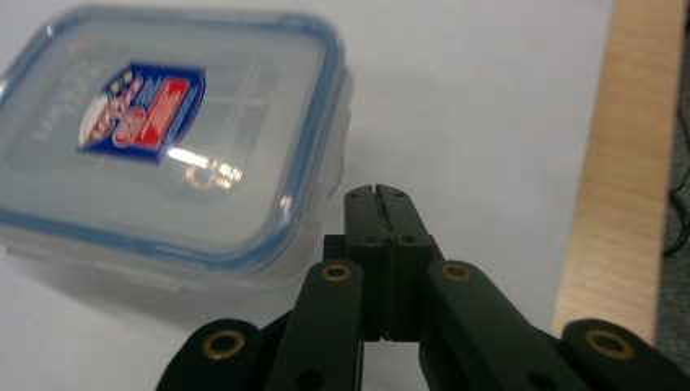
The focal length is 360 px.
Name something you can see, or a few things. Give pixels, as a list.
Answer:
- blue-rimmed lid [163,139]

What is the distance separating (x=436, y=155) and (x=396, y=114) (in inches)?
1.11

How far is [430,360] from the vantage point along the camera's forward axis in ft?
0.223

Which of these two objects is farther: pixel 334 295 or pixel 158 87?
pixel 158 87

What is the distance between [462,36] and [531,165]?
0.078m

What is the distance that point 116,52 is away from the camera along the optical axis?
0.425ft

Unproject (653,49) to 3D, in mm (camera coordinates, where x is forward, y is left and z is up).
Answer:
(176, -154, 73)

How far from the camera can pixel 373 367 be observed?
0.126m

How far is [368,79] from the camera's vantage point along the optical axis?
177 millimetres

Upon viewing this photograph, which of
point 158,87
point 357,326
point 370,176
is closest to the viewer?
point 357,326

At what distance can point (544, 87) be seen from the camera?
16.3 cm

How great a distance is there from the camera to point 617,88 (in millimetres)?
170

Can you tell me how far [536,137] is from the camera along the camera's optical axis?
0.154m

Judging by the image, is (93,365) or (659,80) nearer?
(93,365)

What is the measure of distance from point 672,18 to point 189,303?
0.270 meters

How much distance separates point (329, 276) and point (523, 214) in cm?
10.1

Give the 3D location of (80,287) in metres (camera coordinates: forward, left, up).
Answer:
(0.150, 0.113, -0.040)

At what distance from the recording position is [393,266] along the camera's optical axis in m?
0.075
